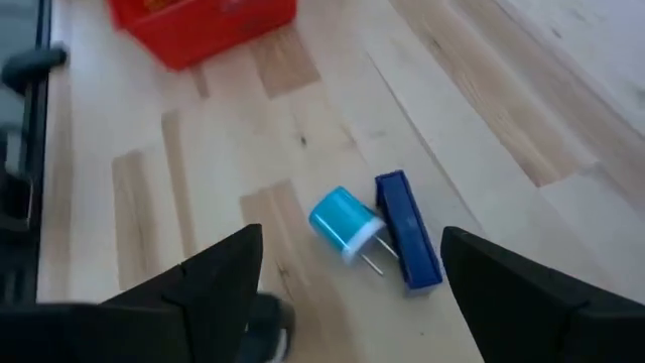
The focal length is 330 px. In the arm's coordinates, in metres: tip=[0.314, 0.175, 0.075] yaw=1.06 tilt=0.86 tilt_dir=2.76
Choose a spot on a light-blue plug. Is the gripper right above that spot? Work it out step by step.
Light-blue plug: at (343, 224)
Spot straight below the gripper: (365, 289)
Gap right in the picture ≈ -0.010 m
Gap up in the picture ≈ 0.028 m
Picture right, in the arm's axes = (cos(yaw), sin(yaw)) = (cos(1.06), sin(1.06)) = (0.489, 0.872)
Picture up, in the arm's axes = (-sin(yaw), cos(yaw)) = (-0.872, 0.489)
Move = gap right · picture right + gap up · picture up = -0.010 · (0.489, 0.872) + 0.028 · (-0.872, 0.489) = (-0.029, 0.005) m
New position = tip + move = (0.314, 0.175) + (-0.029, 0.005) = (0.285, 0.180) m
Length of the move = √((-0.029)² + 0.005²) = 0.029 m
Lined up (within 0.02 m)? 0.029 ≥ 0.02, so no
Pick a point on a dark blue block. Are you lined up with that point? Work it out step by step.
Dark blue block: at (409, 242)
Spot straight below the gripper: (365, 289)
Gap right in the picture ≈ 0.023 m
Gap up in the picture ≈ 0.015 m
Picture right, in the arm's axes = (cos(yaw), sin(yaw)) = (cos(1.06), sin(1.06)) = (0.489, 0.872)
Picture up, in the arm's axes = (-sin(yaw), cos(yaw)) = (-0.872, 0.489)
Move = gap right · picture right + gap up · picture up = 0.023 · (0.489, 0.872) + 0.015 · (-0.872, 0.489) = (-0.002, 0.027) m
New position = tip + move = (0.314, 0.175) + (-0.002, 0.027) = (0.312, 0.202) m
Length of the move = √((-0.002)² + 0.027²) = 0.027 m
Lined up (within 0.02 m)? 0.027 ≥ 0.02, so no
